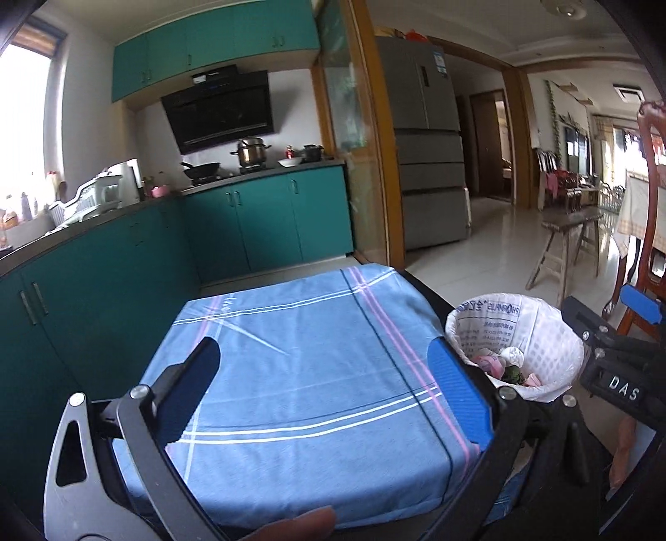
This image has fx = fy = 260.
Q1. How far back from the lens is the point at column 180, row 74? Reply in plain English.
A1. 1.3 meters or so.

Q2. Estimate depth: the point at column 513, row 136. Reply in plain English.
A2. About 2.8 meters.

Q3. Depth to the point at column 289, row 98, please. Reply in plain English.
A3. Roughly 2.0 meters from the viewpoint.

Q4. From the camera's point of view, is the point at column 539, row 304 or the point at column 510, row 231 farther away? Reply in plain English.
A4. The point at column 510, row 231 is the more distant one.

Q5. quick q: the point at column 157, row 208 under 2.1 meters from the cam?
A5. yes

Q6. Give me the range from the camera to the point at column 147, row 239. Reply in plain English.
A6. The point at column 147, row 239 sits about 1.1 meters away.

